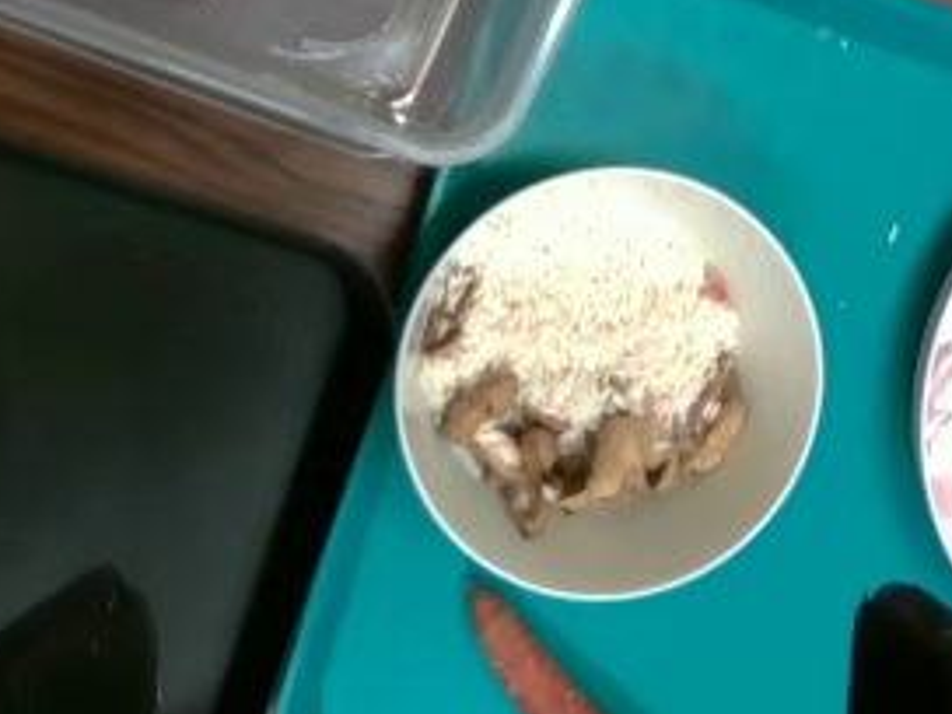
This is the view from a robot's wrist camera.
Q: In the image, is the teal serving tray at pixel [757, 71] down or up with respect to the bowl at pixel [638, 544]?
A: up
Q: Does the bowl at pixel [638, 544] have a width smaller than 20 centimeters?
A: Yes.
